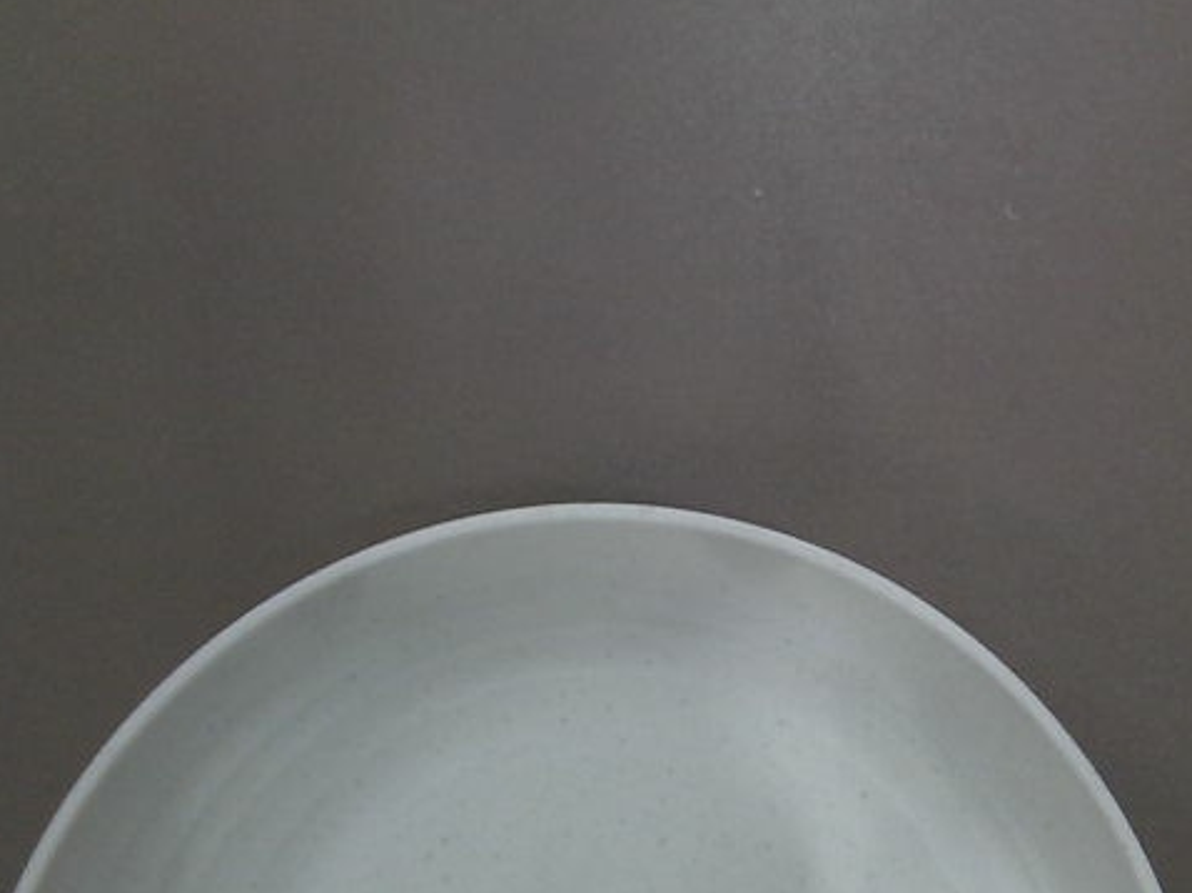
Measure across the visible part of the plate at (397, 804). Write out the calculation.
Actual span ≈ 17.6 cm
Edge pixels: (41, 840), (1135, 840)
Span in pixels = 1135 - 41 = 1094 px
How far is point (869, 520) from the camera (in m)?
0.228
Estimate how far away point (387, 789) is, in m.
0.208
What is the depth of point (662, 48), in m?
0.240
